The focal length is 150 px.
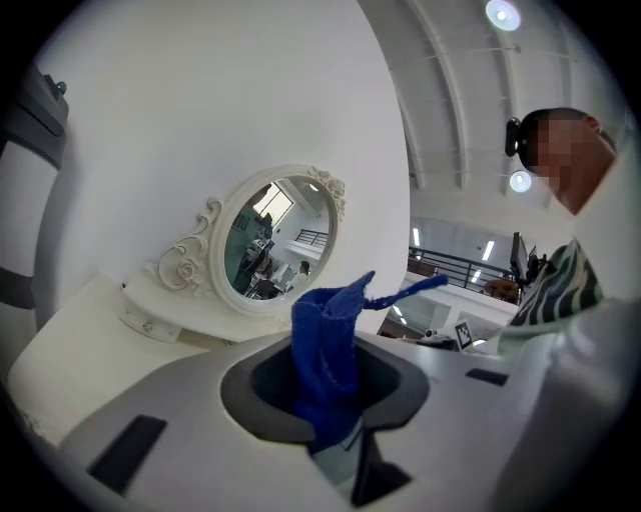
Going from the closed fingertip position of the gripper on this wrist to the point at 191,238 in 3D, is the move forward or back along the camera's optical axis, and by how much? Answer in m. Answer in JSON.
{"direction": "forward", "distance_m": 0.271}

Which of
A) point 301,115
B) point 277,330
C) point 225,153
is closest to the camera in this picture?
point 225,153

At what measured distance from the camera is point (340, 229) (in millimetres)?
796

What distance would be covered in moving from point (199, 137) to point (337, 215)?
25.21 inches

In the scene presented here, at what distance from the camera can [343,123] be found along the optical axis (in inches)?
25.60

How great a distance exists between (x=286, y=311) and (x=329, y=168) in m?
0.709

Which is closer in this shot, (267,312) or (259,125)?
(259,125)

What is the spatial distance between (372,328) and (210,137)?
2.112 meters

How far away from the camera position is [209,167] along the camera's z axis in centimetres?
37.0

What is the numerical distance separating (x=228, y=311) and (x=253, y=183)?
474mm

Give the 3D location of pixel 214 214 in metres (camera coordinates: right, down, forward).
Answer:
(-0.324, -0.125, 0.405)

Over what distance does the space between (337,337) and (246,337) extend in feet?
2.051

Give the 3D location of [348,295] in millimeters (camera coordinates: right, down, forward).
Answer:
(19, 28, 101)

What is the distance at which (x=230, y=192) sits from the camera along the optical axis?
42.7 cm

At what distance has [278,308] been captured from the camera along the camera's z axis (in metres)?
0.649

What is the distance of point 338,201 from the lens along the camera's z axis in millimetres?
711

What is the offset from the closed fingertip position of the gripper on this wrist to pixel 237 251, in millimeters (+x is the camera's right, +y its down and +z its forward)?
(-311, -66, 408)

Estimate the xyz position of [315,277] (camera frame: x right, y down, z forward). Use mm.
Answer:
(-21, 113, 751)

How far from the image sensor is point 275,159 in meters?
0.495

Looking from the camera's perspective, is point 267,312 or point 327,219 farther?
point 327,219

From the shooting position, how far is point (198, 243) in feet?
1.303

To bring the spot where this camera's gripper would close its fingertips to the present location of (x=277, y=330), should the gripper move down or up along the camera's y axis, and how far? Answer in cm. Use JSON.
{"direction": "down", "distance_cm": 31.1}

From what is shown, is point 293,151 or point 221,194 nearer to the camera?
point 221,194

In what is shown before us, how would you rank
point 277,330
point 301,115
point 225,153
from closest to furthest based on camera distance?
point 225,153 → point 301,115 → point 277,330

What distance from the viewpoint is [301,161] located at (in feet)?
1.848

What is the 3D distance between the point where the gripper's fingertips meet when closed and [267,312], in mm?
594

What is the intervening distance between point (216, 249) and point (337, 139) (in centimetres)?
73.6
